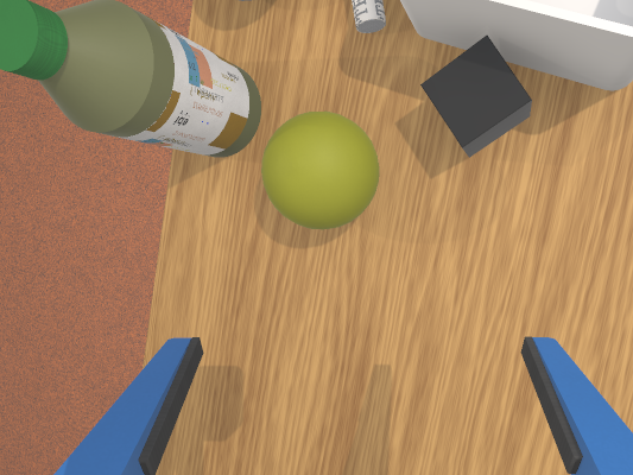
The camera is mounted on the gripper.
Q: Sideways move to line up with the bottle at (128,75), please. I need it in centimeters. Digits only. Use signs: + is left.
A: 10.7
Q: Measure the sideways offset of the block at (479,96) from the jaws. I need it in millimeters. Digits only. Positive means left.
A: -58
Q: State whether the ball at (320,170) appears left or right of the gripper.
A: left
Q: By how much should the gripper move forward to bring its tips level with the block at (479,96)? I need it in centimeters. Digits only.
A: 13.8
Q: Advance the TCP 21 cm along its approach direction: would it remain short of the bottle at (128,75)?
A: Nope
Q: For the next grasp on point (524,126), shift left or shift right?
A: right
